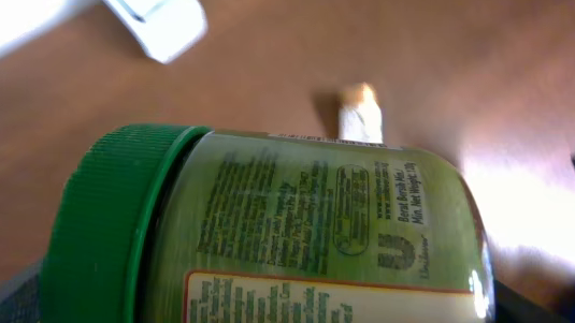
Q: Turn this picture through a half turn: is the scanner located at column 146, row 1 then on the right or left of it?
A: right
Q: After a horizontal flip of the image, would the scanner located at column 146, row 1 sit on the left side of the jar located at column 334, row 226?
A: no
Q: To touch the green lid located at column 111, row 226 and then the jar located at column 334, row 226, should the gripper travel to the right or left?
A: right
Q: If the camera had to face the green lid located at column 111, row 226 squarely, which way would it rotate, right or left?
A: left
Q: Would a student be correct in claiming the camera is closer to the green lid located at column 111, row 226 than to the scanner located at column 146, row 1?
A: yes
